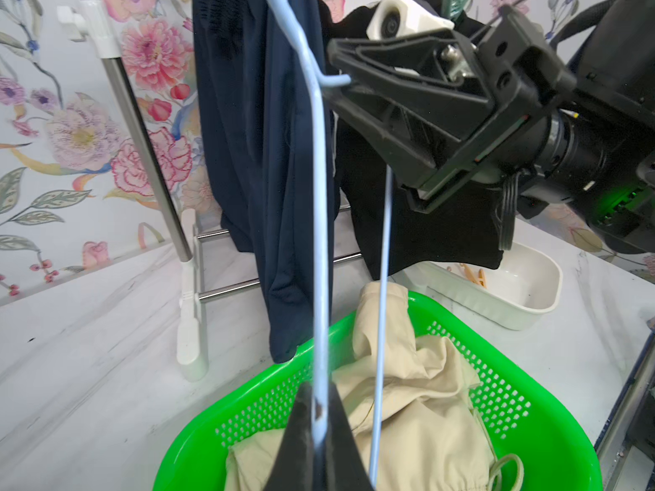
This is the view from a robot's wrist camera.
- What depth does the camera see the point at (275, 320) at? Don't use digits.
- thirty-four centimetres
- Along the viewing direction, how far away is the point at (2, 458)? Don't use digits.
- thirty-three centimetres
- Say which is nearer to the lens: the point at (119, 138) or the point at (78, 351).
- the point at (78, 351)
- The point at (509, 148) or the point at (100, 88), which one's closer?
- the point at (509, 148)
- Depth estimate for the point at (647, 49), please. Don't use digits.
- fifteen centimetres
